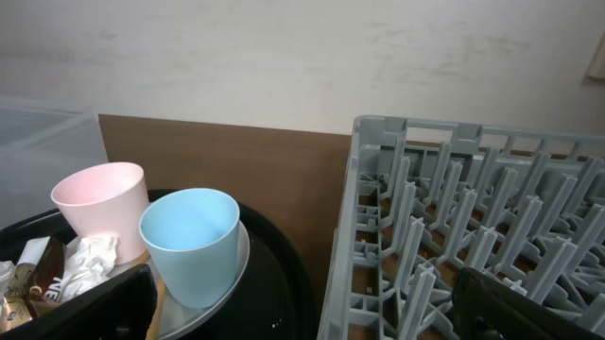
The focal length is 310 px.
A crop window starts centred on the image; to bring it closer to the pink cup at (114,184), should it slide left or right?

Left

From the camera's perspective, should a hand pushing the small blue cup at (190,221) sideways toward the gripper start on its left or right side?

Left

To approach the pink cup at (114,184), should a gripper at the image's centre head left or right in the picture?

Left

If something struck the small blue cup at (190,221) on its left as seen in the photo, would the small blue cup at (190,221) move toward the middle or the edge of the frame?

The middle

